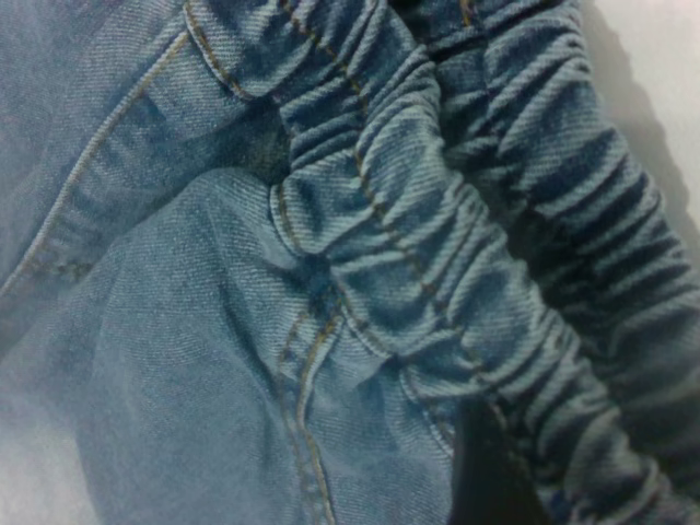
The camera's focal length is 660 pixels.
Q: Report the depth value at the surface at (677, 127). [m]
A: About 0.123 metres.
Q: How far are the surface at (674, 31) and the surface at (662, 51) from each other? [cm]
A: Roughly 0.4 centimetres.
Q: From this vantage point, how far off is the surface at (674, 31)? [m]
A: Estimated at 0.118 metres.
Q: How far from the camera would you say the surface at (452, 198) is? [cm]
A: Estimated at 12.3 centimetres.
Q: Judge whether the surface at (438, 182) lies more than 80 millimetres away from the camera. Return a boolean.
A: True
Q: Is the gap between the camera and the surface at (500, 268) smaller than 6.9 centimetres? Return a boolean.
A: False
